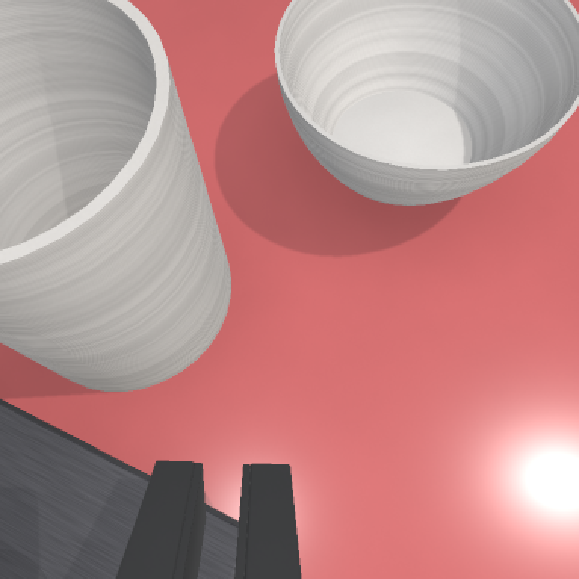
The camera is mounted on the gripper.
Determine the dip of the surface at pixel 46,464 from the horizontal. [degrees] around 0°
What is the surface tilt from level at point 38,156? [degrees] around 90°
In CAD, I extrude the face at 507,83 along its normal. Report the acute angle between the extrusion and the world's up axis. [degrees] around 62°
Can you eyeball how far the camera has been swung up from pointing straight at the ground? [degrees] around 25°
